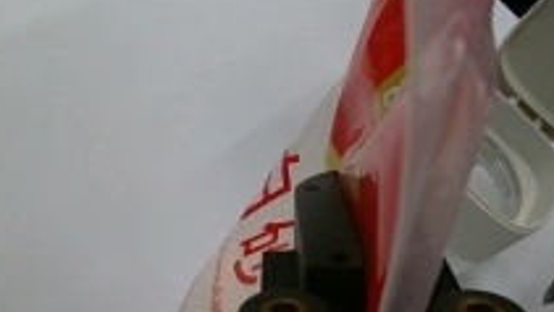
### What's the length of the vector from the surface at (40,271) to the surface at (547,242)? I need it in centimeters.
Approximately 33.9 cm.

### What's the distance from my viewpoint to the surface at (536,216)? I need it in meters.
0.271 m from the camera.

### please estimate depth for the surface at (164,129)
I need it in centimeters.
Roughly 32.8 cm from the viewpoint.

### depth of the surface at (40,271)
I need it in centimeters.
The camera is 25.9 cm from the surface at (40,271).

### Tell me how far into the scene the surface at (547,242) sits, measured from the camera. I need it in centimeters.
Estimated at 40.6 cm.

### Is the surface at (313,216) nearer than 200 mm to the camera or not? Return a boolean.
true

